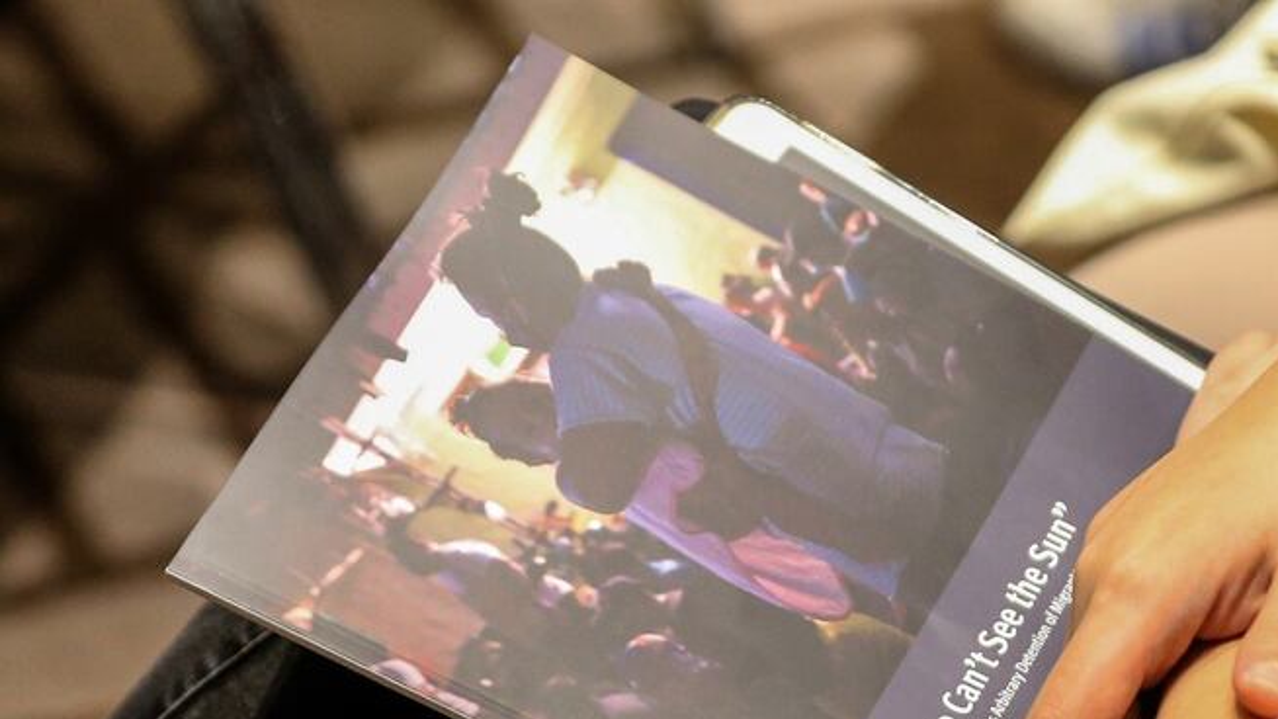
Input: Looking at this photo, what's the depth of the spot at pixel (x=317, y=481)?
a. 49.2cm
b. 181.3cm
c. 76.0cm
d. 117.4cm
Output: c.
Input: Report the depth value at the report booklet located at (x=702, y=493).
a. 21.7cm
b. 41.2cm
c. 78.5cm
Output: c.
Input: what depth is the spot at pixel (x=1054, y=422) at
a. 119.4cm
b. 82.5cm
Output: b.
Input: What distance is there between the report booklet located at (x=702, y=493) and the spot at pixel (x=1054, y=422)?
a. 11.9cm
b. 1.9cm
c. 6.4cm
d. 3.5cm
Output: a.
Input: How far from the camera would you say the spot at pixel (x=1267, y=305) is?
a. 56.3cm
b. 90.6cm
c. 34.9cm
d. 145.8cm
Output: b.
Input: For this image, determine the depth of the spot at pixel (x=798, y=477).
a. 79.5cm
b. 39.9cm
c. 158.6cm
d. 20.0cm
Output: a.
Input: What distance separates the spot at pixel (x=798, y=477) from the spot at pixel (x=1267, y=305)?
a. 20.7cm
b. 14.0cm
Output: a.
